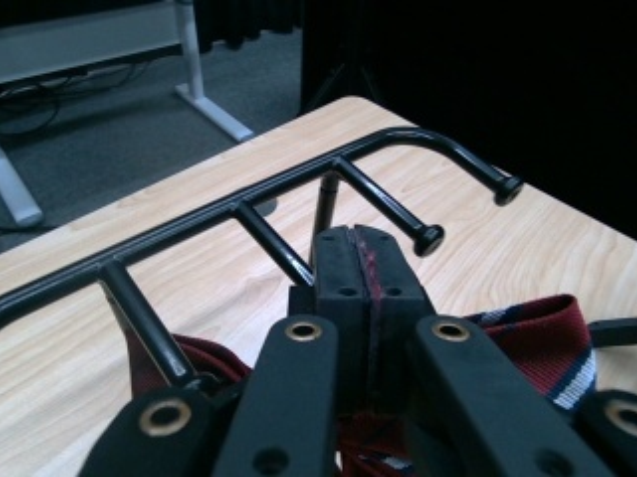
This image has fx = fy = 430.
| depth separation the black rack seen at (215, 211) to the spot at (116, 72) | 169.0 centimetres. |
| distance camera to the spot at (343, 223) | 41.1 centimetres. |
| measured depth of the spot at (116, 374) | 29.2 centimetres. |
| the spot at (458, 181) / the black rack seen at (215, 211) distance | 38.2 centimetres. |
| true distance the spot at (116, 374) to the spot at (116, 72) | 188.4 centimetres. |
